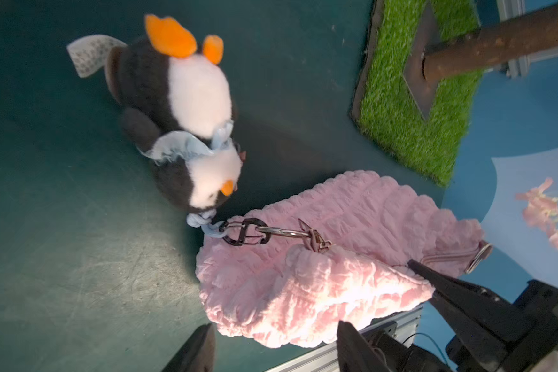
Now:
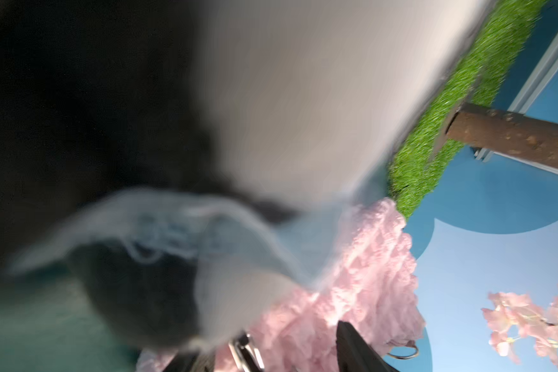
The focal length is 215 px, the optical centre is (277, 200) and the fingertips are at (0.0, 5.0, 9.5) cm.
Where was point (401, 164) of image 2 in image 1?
[372, 123]
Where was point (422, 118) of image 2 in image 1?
[367, 84]
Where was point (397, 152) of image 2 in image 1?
[359, 117]
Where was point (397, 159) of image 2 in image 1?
[364, 122]
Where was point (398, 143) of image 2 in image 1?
[355, 110]
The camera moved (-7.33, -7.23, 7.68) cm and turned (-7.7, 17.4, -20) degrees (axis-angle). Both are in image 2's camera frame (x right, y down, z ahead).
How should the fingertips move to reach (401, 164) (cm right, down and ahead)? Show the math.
In image 1: (372, 123)
Lens distortion: small
Without the rotation = (372, 123) rotated by (7.7, -17.4, 20) degrees = (329, 124)
Shift in x = 329 - 401 = -72 px
Pixels from centre = 329 - 277 = 52 px
Depth = (focal length * move right - pixels from centre * move ahead) / shift = (215 * (-7.33) - 52 * 7.68) / (-72) = (-1575.95 - 399.36) / (-72) = -1975.31 / (-72) = 27.4 cm
Right of the camera: about 15.9 cm
Down from the camera: about -4.3 cm
Offset = (right, down, depth) - fingertips = (15.9, -4.3, 27.4) - (0.0, 5.0, 9.5) = (15.9, -9.3, 17.9) cm
Would the fingertips close on that exact spot? no
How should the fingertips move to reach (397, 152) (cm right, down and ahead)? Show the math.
In image 1: (359, 117)
Lens distortion: small
Without the rotation = (359, 117) rotated by (7.7, -17.4, 20) degrees = (320, 113)
Shift in x = 320 - 397 = -77 px
Pixels from centre = 320 - 277 = 43 px
Depth = (focal length * move right - pixels from centre * move ahead) / shift = (215 * (-7.33) - 43 * 7.68) / (-77) = (-1575.95 - 330.24) / (-77) = -1906.19 / (-77) = 24.8 cm
Right of the camera: about 13.9 cm
Down from the camera: about -5.1 cm
Offset = (right, down, depth) - fingertips = (13.9, -5.1, 24.8) - (0.0, 5.0, 9.5) = (13.9, -10.1, 15.3) cm
Would the fingertips close on that exact spot? no
